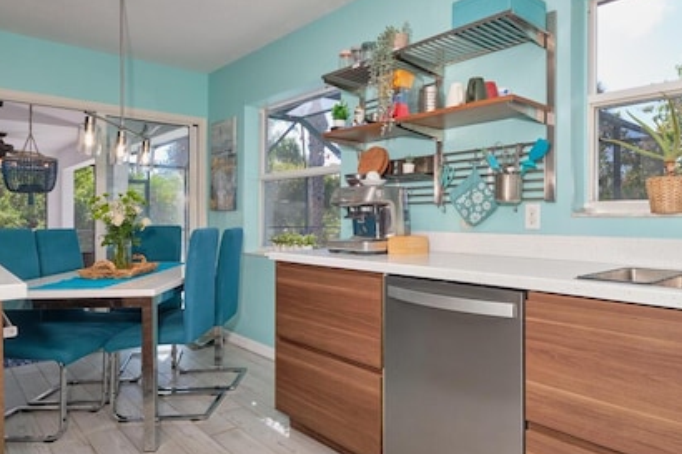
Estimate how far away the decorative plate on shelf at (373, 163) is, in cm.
275.6
